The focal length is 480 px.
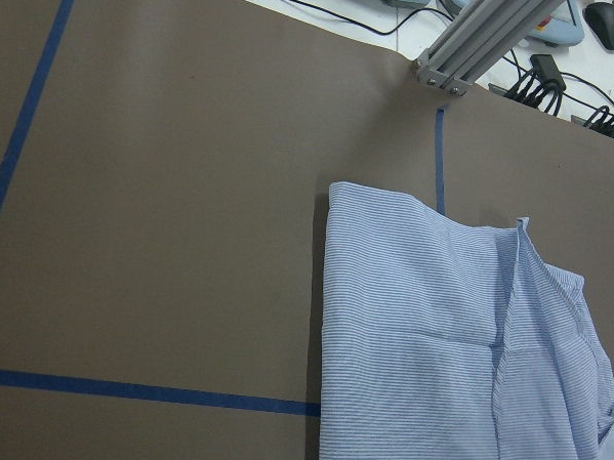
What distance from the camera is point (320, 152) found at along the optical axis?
0.479 m

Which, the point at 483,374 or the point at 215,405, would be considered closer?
the point at 215,405

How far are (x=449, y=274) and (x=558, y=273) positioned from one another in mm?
152

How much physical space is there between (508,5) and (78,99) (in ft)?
1.314

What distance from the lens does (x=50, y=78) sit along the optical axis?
39.9cm

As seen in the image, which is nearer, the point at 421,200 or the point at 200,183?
the point at 200,183

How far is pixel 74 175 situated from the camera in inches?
14.90

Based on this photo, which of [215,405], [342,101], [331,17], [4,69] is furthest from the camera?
[331,17]

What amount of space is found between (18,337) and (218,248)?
0.158 metres

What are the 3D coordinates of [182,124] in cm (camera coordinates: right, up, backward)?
(-11.2, 9.5, -43.1)

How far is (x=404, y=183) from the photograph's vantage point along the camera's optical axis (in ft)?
1.662

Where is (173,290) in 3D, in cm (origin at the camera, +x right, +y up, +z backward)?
(-10.6, -4.8, -37.7)

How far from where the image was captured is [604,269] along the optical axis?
0.579 metres

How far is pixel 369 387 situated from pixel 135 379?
0.187 meters

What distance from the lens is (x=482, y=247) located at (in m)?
0.507

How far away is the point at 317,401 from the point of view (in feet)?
1.281

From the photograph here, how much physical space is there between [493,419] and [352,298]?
0.579 ft

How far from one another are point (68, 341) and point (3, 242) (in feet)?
0.284

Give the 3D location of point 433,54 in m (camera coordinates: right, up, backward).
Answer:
(0.141, 0.196, -0.537)

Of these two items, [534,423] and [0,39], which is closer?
[0,39]

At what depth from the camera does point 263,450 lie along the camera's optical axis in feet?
1.183

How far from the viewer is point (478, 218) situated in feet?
1.738

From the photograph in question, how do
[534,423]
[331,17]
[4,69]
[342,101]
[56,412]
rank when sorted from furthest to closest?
[331,17]
[342,101]
[534,423]
[4,69]
[56,412]
